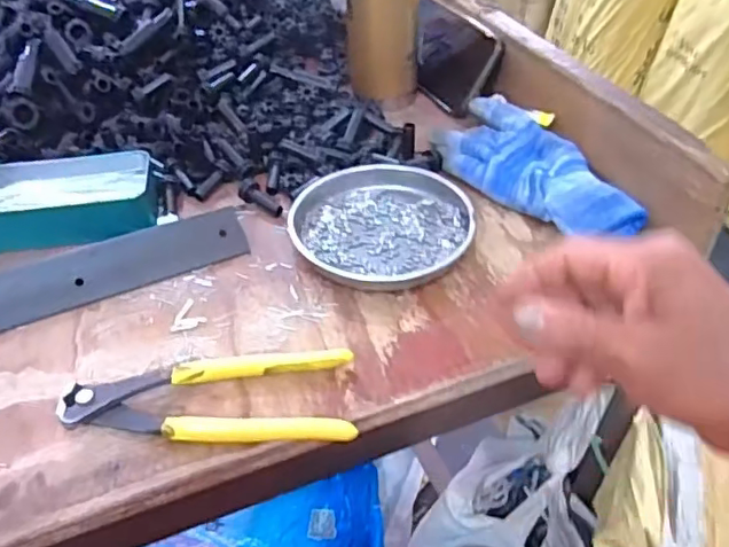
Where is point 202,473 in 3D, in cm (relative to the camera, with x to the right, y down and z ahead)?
(-8.8, 10.8, 34.3)

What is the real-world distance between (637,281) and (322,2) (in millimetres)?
554

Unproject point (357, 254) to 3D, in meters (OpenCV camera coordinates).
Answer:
(-0.006, -0.013, 0.467)

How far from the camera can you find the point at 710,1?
5.286 feet

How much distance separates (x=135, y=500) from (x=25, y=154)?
328 mm

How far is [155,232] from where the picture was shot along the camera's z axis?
45.9cm

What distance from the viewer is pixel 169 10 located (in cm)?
63.1

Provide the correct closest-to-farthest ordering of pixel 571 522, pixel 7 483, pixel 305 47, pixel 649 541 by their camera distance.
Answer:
1. pixel 7 483
2. pixel 649 541
3. pixel 571 522
4. pixel 305 47

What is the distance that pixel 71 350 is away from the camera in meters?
0.406

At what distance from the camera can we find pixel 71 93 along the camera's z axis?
0.597m

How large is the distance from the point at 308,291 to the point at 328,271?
2.2cm

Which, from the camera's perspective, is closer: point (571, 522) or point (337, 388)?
point (337, 388)

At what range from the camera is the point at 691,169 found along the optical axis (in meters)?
0.424

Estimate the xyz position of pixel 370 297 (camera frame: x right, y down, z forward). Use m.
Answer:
(0.004, 0.017, 0.437)

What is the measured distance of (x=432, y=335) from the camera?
410mm

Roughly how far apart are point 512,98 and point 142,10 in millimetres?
363

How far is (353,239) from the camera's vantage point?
0.481 meters

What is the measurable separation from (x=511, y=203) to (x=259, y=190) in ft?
0.640

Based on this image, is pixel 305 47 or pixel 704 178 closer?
pixel 704 178

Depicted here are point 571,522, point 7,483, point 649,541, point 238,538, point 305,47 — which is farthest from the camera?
point 238,538

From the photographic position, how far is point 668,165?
1.444 feet

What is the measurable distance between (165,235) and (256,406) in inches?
6.22

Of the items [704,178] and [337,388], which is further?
[704,178]
